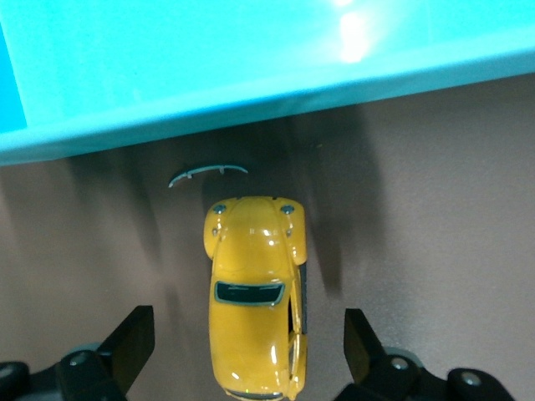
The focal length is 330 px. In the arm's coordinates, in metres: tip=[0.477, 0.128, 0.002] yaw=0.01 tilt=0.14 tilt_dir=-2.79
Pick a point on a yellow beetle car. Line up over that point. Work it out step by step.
Yellow beetle car: pixel (255, 242)
Where the gripper would land: (249, 326)
Offset right in the picture ≈ 0.007 m
Offset up in the picture ≈ 0.049 m
Picture right, in the arm's axes = (cos(yaw), sin(yaw)) = (cos(0.01), sin(0.01)) = (1.000, 0.010)
Picture up, in the arm's axes = (-sin(yaw), cos(yaw)) = (-0.010, 1.000)
Move = offset right × picture right + offset up × picture up = 0.007 × (1.000, 0.010) + 0.049 × (-0.010, 1.000) = (0.007, 0.049) m
Goal = tip + move = (0.477, 0.128) + (0.007, 0.049) = (0.484, 0.177) m
Length of the move = √(0.007² + 0.049²) = 0.049 m
Lined up before moving (within 0.02 m)? 0.049 ≥ 0.02, so no
